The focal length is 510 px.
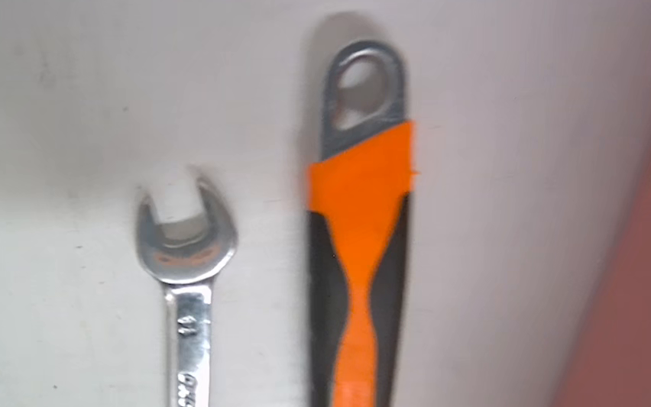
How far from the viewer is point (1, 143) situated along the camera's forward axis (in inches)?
5.39

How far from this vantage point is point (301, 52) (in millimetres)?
146

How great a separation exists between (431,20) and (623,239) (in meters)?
0.080

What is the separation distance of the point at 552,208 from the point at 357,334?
0.214 ft

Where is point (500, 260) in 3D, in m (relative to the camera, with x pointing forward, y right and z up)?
(0.164, 0.049, -0.017)

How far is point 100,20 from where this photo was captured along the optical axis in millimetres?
137

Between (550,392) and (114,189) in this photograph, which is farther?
(550,392)

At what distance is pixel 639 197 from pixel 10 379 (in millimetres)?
195

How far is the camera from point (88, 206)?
0.143m

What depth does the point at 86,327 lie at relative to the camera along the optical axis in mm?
148

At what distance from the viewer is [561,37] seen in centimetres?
15.6

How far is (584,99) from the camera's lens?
0.159 metres

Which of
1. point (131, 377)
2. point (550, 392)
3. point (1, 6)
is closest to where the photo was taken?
point (1, 6)

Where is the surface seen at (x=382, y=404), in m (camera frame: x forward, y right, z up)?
(0.151, 0.016, -0.055)

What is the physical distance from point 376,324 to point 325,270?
20mm

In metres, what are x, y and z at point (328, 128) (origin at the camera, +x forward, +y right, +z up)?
(0.143, -0.001, 0.018)

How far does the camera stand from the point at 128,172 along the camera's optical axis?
0.144 metres

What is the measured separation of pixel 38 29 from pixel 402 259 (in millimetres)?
117

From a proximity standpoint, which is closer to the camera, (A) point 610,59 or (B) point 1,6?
(B) point 1,6

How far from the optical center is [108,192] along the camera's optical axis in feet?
0.471

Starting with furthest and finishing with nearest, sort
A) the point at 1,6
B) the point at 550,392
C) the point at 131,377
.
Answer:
1. the point at 550,392
2. the point at 131,377
3. the point at 1,6

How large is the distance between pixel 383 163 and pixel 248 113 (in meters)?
0.039

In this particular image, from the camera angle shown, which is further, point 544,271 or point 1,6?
point 544,271
